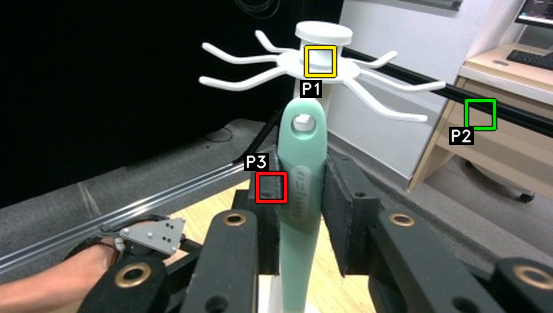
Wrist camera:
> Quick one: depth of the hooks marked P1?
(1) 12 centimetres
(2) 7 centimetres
1
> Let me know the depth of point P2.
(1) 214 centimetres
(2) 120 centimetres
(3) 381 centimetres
2
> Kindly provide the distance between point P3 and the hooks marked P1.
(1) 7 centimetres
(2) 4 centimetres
1
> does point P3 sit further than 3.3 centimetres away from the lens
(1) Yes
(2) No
1
